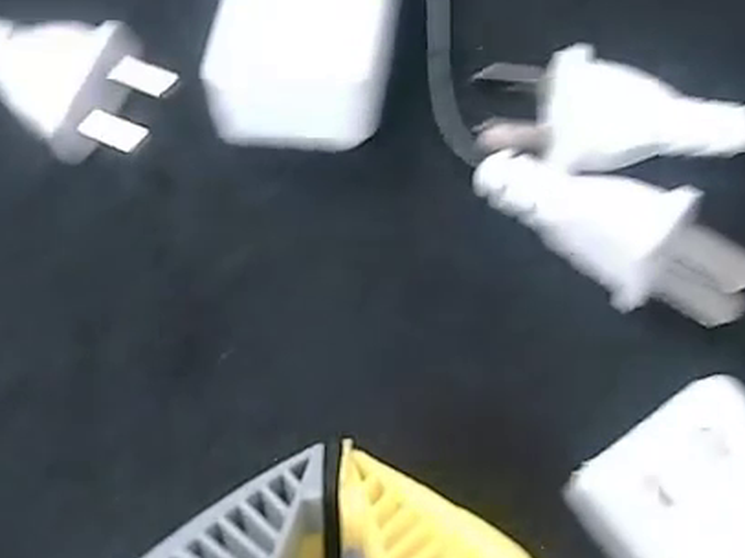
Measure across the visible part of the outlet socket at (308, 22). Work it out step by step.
Actual size ≈ 3.4 cm
Edges: (216, 15), (395, 30)
Size in the image = √((395 − 216)² + (30 − 15)²) = 180 px
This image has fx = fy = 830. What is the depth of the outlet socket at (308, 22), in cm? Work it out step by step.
Depth = focal length × actual size ÷ size in the image = 830 × 3.4 ÷ 180 = 15.7 cm
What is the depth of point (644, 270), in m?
0.147
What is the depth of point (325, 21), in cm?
15.3
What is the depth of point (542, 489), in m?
0.151
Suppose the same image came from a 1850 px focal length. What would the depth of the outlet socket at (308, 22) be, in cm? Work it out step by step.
Depth = focal length × actual size ÷ size in the image = 1850 × 3.4 ÷ 180 = 34.9 cm
